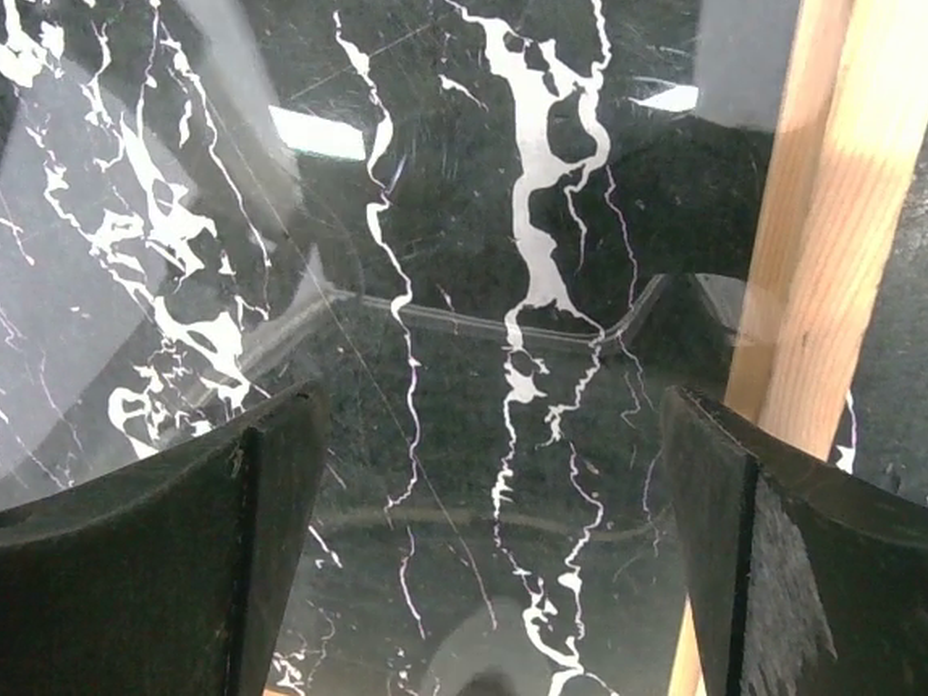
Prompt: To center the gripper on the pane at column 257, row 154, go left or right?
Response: left

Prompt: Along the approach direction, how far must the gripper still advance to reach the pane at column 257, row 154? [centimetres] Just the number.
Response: 5.1

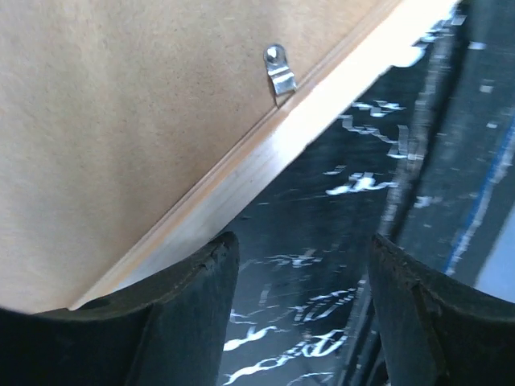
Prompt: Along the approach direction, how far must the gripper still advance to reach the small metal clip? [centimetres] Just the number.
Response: 3.2

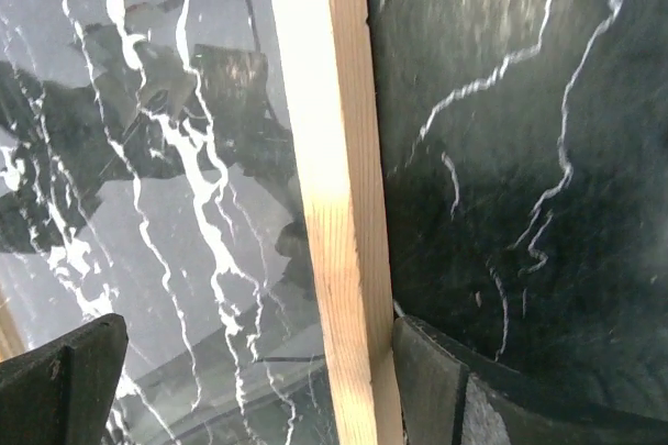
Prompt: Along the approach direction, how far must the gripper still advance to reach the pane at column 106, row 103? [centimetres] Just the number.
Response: 8.6

